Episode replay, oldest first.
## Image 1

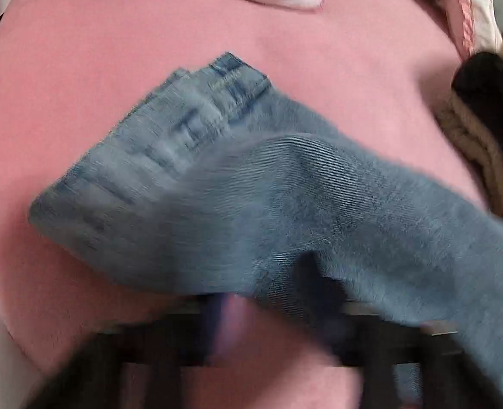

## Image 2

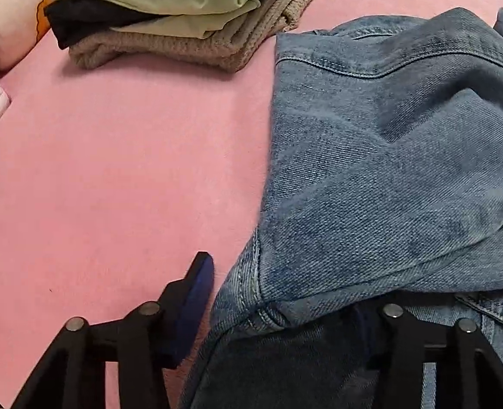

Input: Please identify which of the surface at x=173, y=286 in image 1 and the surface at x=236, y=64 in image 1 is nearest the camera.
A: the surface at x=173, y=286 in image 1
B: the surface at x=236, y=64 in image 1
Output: A
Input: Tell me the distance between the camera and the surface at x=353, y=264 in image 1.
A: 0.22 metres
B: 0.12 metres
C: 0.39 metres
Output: B
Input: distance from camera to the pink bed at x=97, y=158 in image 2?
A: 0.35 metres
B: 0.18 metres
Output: B
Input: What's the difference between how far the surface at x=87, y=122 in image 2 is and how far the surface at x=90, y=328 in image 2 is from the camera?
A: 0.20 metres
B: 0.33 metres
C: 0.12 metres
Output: C
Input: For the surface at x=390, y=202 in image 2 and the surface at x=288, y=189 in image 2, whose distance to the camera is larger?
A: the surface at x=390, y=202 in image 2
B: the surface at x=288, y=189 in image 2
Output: B
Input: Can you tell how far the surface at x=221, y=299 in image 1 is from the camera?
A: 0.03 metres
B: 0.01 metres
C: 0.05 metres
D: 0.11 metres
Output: D
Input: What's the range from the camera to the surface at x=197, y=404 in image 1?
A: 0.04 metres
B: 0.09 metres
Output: B
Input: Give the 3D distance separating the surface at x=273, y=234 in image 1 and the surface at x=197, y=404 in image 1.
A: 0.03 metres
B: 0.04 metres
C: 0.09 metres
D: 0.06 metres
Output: C
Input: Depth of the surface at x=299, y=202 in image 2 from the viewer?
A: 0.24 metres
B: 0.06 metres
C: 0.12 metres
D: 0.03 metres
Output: C
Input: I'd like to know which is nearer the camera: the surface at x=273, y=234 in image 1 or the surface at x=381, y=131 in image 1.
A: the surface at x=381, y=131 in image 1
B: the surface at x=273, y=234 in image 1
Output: B
